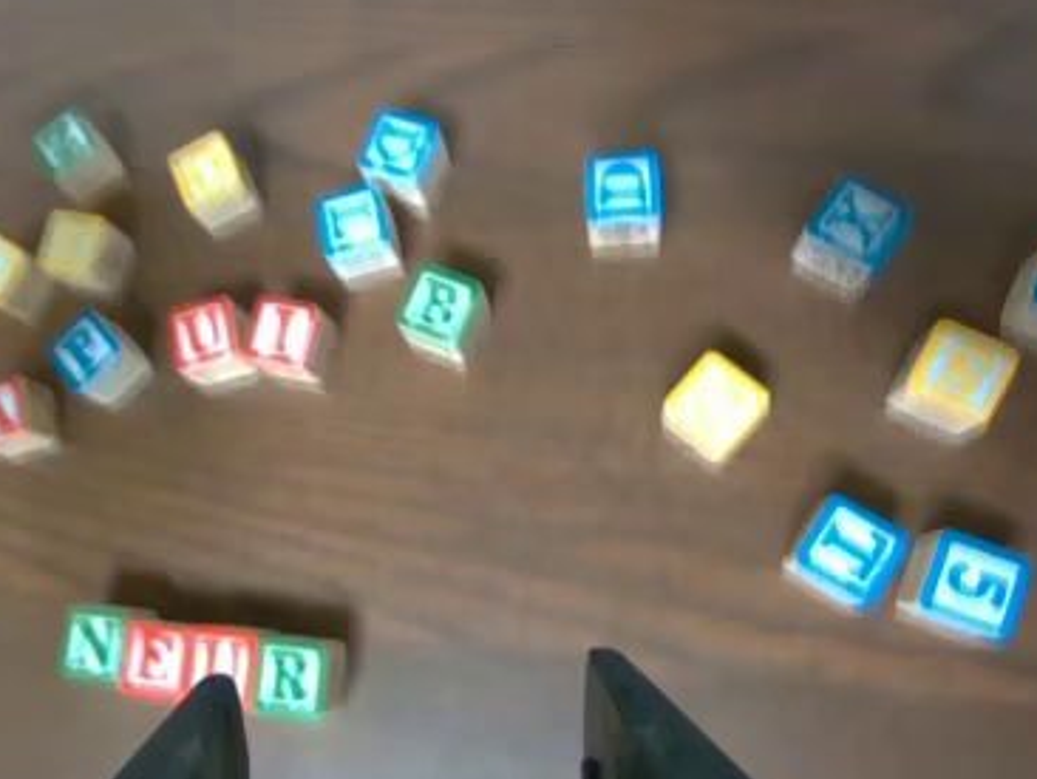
From the viewpoint of someone looking back toward the camera, is the yellow-faced cube @ column 718, row 403 left of the green cube @ column 446, row 304?
yes

Turned a quarter turn counterclockwise, would the green cube @ column 446, row 304 sit above the yellow-faced cube @ column 718, row 403 in the picture?
no

